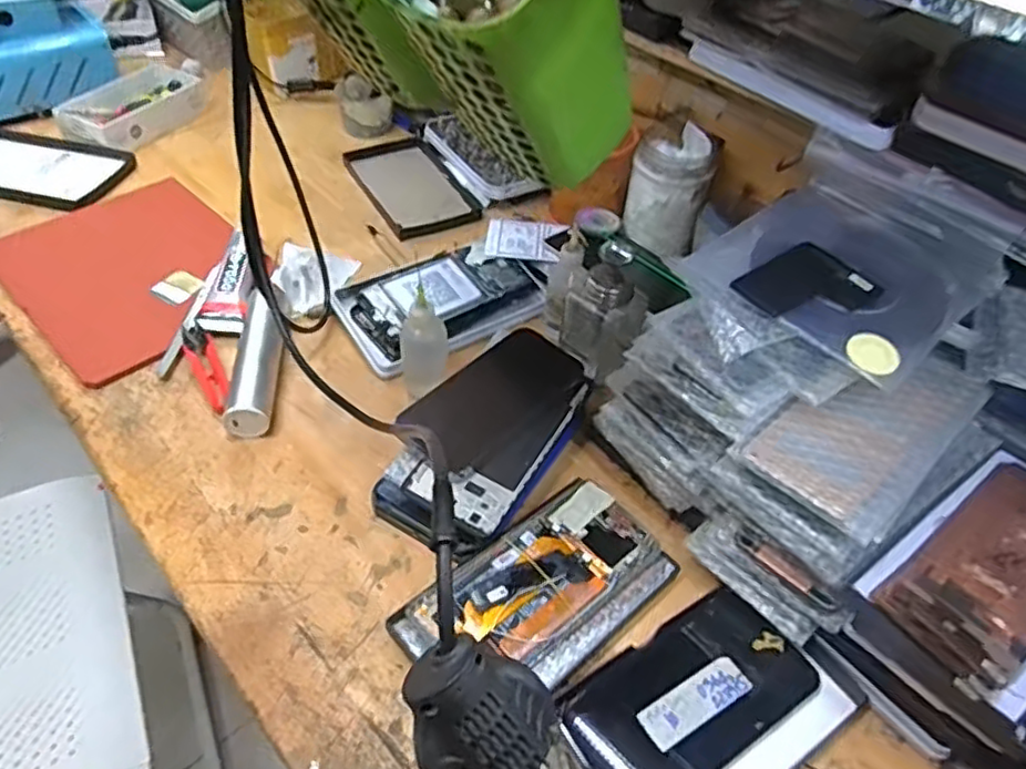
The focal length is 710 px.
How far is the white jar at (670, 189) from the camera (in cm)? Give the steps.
Opposite edges: (693, 121), (649, 251)
Real size across the line of sight ≈ 13.3 cm
Apparent size = √((693 − 649)² + (251 − 121)²) = 137 px
Depth = focal length × real size / apparent size = 710 × 13.3 / 137 = 68.9 cm
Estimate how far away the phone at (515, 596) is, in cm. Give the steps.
Opposite edges: (409, 659), (622, 506)
Real size across the line of sight ≈ 16.9 cm
Apparent size = √((622 − 409)² + (659 − 506)²) = 262 px
Depth = focal length × real size / apparent size = 710 × 16.9 / 262 = 45.8 cm
